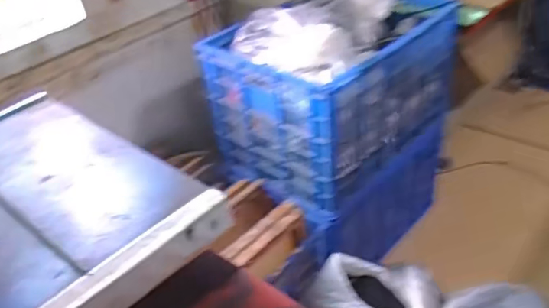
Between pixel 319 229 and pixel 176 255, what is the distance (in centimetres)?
75.7

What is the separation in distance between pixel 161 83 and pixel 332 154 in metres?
0.609

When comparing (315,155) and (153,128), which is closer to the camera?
(315,155)

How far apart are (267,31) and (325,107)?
0.268 meters

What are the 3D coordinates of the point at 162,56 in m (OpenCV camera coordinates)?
(-0.327, -0.285, 1.532)

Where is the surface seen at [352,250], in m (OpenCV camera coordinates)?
(0.238, 0.295, 1.493)

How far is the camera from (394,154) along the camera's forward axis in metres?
1.537

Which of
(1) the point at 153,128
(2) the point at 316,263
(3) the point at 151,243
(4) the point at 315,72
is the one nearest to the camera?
(3) the point at 151,243

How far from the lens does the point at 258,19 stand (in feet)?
4.383

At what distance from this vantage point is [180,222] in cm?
64.0

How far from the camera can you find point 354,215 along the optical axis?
1.466m

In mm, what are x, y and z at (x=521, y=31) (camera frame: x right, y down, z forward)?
(1128, -554, 2271)

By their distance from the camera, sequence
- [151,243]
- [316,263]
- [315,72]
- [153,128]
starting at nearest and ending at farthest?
[151,243], [315,72], [316,263], [153,128]

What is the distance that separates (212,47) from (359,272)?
2.299 feet

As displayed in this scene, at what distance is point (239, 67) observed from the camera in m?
1.321

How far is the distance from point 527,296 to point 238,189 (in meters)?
0.821

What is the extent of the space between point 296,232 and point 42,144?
0.721m

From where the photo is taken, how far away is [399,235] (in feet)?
5.672

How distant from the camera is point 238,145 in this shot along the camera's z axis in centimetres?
148.1

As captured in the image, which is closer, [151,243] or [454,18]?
[151,243]

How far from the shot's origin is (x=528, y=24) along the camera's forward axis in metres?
2.227

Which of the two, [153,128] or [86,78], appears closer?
[86,78]

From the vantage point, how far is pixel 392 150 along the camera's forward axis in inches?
59.92
